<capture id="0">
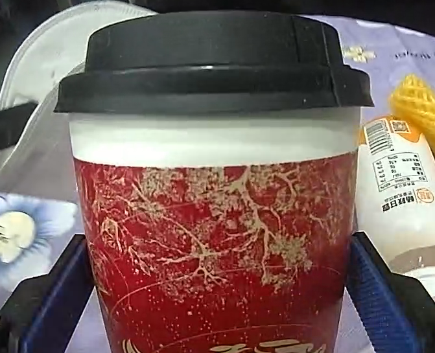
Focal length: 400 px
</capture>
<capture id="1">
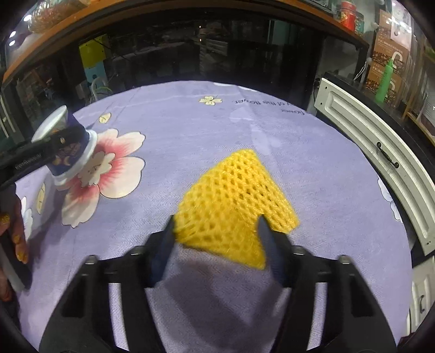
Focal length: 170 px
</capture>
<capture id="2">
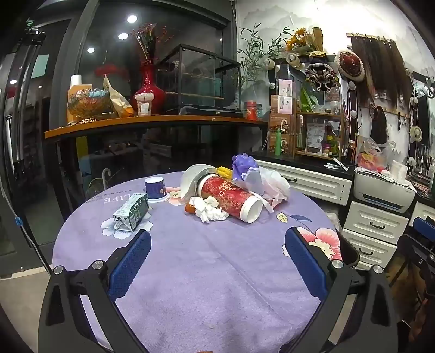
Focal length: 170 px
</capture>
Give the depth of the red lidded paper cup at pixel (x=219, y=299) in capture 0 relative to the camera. about 8.2 cm
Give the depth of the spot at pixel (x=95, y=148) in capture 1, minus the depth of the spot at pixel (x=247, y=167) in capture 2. -19.6 cm
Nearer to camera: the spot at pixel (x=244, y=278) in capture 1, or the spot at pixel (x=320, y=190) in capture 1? the spot at pixel (x=244, y=278) in capture 1
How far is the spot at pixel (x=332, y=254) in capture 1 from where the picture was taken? about 10.6 cm
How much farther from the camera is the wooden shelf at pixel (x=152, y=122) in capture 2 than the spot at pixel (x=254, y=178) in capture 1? 58.8 cm
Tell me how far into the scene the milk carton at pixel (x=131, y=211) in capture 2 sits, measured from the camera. about 33.0 cm
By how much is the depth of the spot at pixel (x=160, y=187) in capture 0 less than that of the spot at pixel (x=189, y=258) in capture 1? 3.6 cm
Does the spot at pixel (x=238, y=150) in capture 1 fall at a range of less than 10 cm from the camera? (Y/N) N
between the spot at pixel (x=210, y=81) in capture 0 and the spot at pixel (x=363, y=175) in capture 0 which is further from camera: the spot at pixel (x=363, y=175) in capture 0
